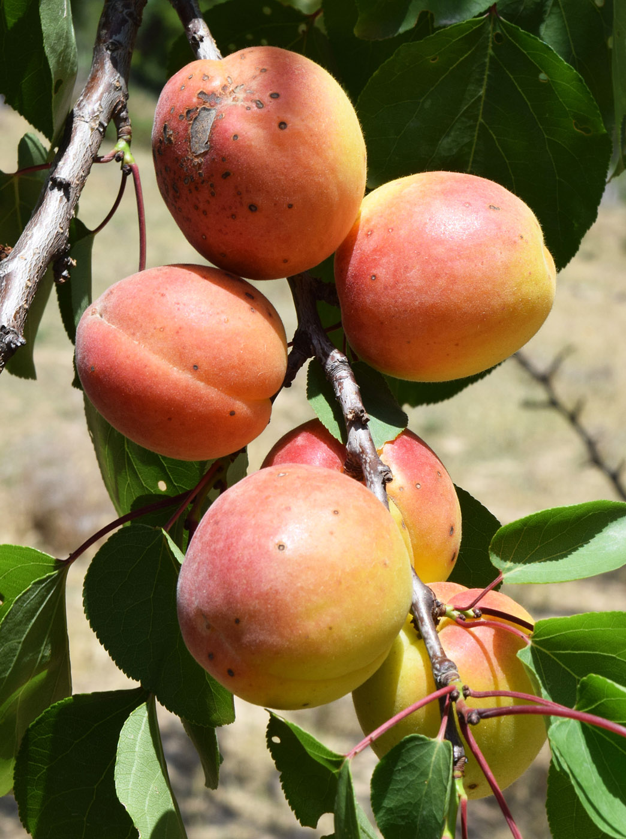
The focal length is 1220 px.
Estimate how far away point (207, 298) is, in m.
0.250
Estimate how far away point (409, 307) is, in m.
0.257
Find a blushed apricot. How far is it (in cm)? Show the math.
Location: (259, 160)
Opposite edges: (219, 61), (303, 269)
Apparent size = sqrt((303 - 219)^2 + (269 - 61)^2) = 224 px
Physical size ≈ 4.7 cm
Distance = focal length * physical size / apparent size = 1220 * 4.7 / 224 = 25.6 cm
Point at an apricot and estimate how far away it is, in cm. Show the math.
Location: (293, 587)
Opposite edges: (246, 699), (342, 474)
Apparent size = sqrt((342 - 246)^2 + (699 - 474)^2) = 245 px
Physical size ≈ 4.4 cm
Distance = focal length * physical size / apparent size = 1220 * 4.4 / 245 = 21.9 cm
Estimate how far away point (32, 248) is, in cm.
25.9
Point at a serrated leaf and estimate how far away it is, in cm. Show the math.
Location: (493, 121)
Opposite edges: (379, 69), (603, 177)
Apparent size = sqrt((603 - 379)^2 + (177 - 69)^2) = 249 px
Physical size ≈ 6.2 cm
Distance = focal length * physical size / apparent size = 1220 * 6.2 / 249 = 30.4 cm
